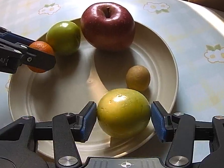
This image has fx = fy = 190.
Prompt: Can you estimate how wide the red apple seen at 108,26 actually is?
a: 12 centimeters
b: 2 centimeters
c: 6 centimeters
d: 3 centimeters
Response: c

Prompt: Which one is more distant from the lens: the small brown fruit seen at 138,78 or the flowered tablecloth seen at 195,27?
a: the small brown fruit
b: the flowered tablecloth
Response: b

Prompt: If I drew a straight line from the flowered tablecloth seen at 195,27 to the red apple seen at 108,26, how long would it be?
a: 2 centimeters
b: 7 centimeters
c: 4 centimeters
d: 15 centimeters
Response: d

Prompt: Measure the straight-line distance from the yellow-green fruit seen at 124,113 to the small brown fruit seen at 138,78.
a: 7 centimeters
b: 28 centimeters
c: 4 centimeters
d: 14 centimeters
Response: a

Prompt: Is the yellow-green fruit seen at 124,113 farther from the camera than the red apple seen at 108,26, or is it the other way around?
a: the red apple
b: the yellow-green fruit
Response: a

